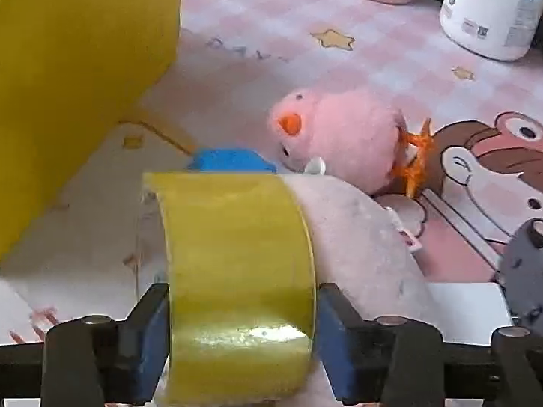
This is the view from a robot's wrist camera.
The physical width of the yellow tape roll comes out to 3.6 cm.
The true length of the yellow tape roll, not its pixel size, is 6.3 cm.
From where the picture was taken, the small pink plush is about 28.1 cm away.
